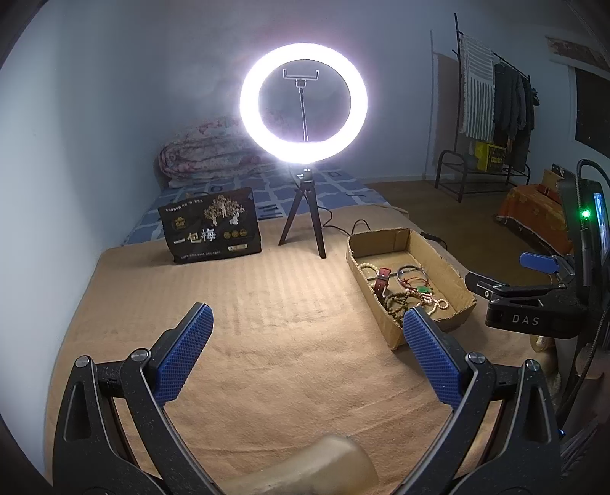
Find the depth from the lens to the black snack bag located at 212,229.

0.537 m

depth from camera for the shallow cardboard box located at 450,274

0.394 m

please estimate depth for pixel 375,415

0.240 m

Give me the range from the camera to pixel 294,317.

0.401 m

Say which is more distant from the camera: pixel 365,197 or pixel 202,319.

Pixel 365,197

